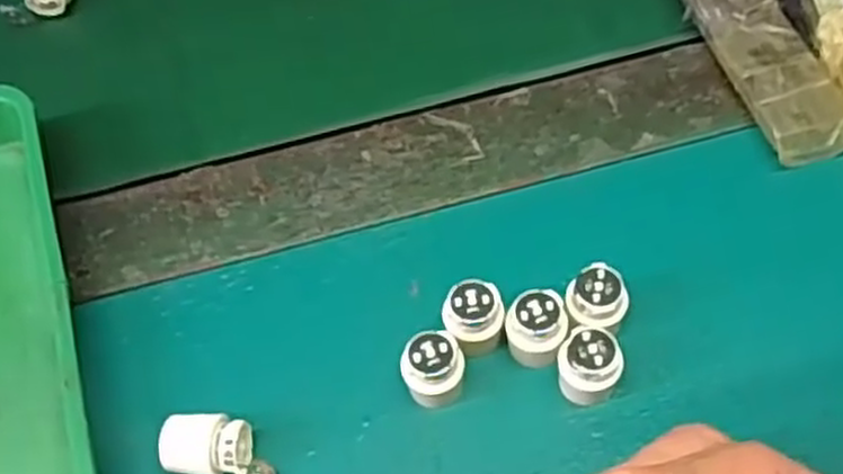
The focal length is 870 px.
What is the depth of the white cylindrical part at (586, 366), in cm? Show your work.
Opposite edges: (590, 326), (590, 405)
True size ≈ 2.7 cm
Apparent size = 405 - 326 = 79 px
Distance from the camera = focal length * true size / apparent size = 870 * 2.7 / 79 = 29.7 cm
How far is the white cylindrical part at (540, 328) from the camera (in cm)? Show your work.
Opposite edges: (536, 288), (536, 368)
True size ≈ 2.8 cm
Apparent size = 368 - 288 = 80 px
Distance from the camera = focal length * true size / apparent size = 870 * 2.8 / 80 = 30.4 cm
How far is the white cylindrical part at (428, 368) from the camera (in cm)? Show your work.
Opposite edges: (432, 329), (432, 407)
True size ≈ 2.7 cm
Apparent size = 407 - 329 = 78 px
Distance from the camera = focal length * true size / apparent size = 870 * 2.7 / 78 = 30.1 cm
